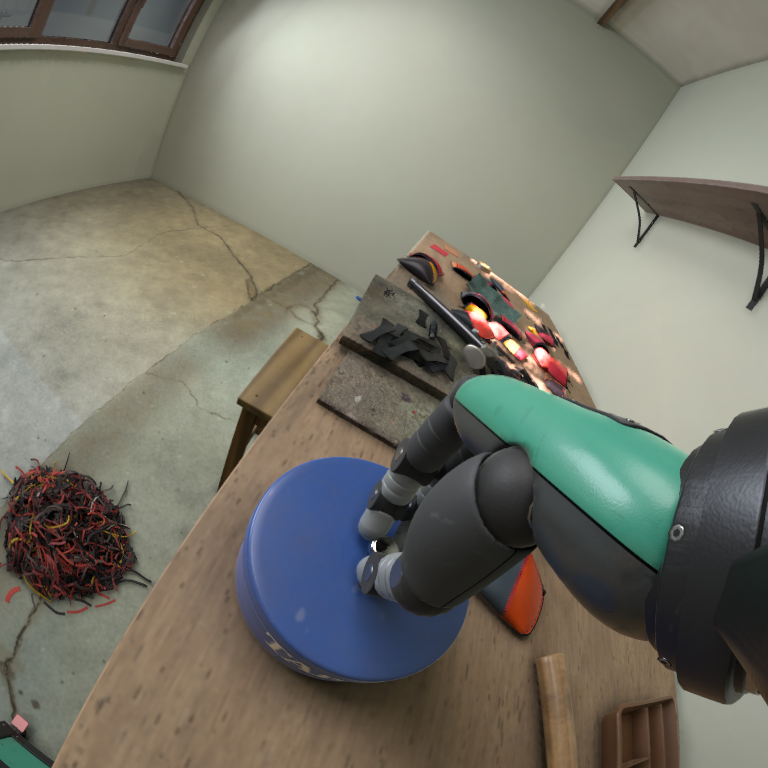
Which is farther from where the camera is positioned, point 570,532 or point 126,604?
point 126,604

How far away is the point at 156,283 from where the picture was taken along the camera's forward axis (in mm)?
1364

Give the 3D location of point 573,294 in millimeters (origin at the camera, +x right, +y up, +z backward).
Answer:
(922, 436, -1528)

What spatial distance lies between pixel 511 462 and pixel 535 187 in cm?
219.4

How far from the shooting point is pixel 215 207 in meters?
2.201

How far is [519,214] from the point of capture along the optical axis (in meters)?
1.848

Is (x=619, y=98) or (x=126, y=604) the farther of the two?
(x=619, y=98)

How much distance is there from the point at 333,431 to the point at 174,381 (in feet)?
3.237

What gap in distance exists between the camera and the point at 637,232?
46.17 inches

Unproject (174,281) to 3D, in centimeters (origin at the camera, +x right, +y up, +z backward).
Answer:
(-99.4, 48.6, -144.0)

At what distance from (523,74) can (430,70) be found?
542 millimetres

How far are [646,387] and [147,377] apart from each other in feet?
5.103

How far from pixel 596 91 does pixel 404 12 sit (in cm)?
122.5

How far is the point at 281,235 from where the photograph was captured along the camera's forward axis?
223.4cm

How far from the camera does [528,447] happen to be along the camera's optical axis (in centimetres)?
9.1

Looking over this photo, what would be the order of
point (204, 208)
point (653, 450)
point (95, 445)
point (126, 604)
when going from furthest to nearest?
point (204, 208)
point (95, 445)
point (126, 604)
point (653, 450)

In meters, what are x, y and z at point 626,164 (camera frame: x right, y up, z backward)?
(1.449, 1.312, -1.492)

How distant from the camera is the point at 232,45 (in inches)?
59.23

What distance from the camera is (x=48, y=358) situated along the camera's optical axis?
2.691 feet

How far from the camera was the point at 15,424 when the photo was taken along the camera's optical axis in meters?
0.627

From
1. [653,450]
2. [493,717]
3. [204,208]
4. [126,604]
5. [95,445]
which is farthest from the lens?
[204,208]

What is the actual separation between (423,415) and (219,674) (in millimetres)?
362

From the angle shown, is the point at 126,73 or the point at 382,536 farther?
the point at 126,73
